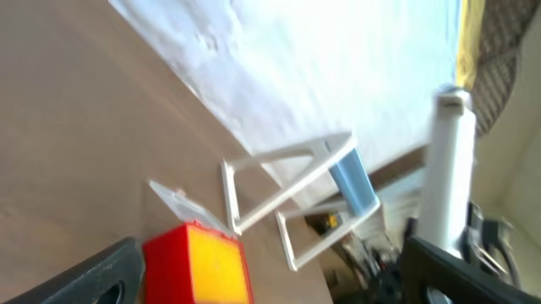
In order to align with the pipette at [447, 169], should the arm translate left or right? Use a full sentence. From the hand's current position, the pipette at [447, 169] is to the right.
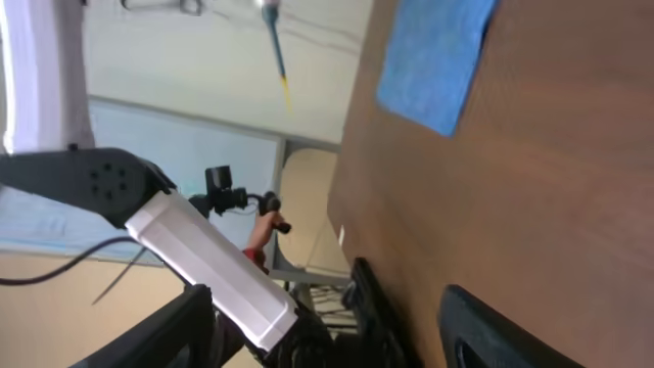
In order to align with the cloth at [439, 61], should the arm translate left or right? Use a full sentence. From the hand's current position, the cloth at [439, 61] is to the right.
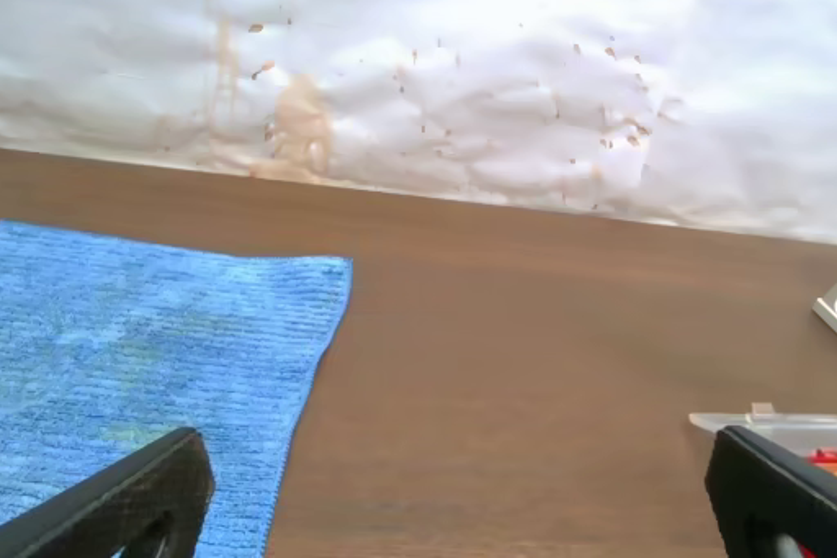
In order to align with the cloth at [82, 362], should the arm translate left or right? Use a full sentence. From the hand's current position, the cloth at [82, 362] is to the left.
